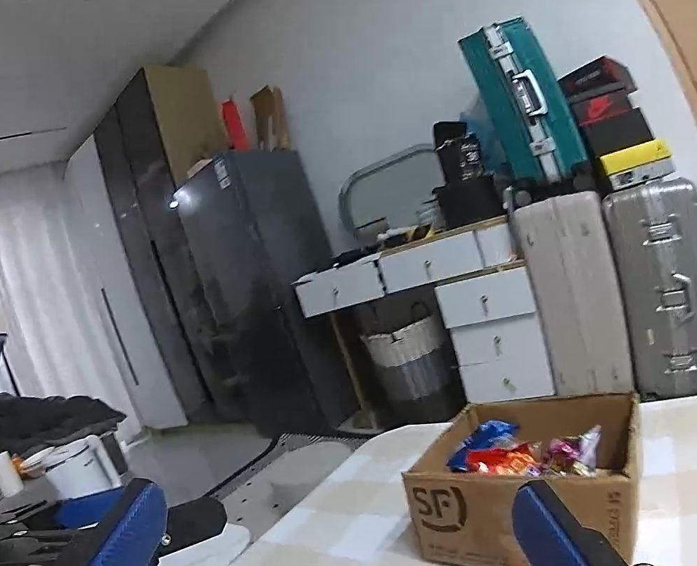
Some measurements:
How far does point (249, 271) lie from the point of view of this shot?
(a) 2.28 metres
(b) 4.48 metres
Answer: a
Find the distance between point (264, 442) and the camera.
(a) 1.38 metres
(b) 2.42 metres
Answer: b
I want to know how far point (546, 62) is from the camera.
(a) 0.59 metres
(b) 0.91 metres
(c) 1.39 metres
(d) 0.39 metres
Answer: c
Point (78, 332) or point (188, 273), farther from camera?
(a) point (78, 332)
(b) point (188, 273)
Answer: a
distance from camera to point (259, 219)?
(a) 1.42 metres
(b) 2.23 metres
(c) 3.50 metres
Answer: b
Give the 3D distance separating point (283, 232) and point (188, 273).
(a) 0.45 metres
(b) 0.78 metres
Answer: b
